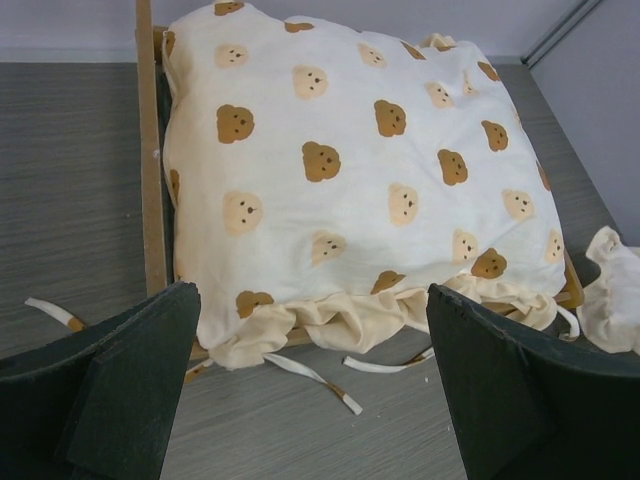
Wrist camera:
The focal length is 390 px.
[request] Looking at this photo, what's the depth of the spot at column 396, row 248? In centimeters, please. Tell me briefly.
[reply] About 36cm.
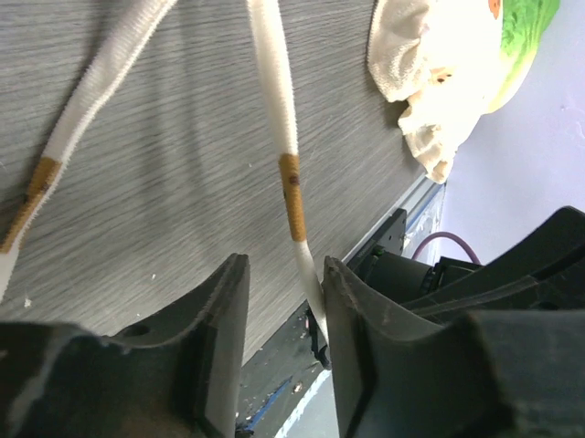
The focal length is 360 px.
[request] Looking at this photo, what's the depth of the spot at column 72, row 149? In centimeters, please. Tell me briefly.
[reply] About 11cm.
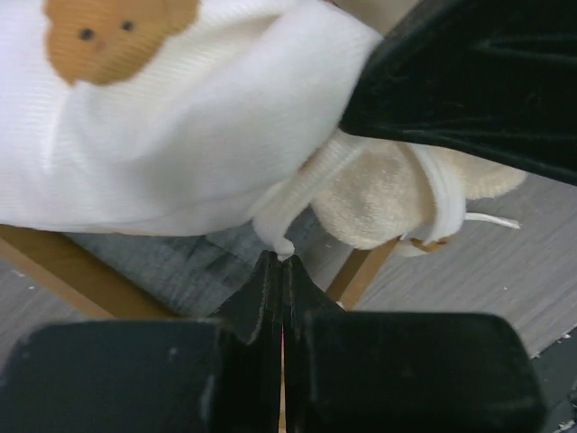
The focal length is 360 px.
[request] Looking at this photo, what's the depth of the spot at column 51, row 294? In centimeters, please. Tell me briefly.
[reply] About 31cm.
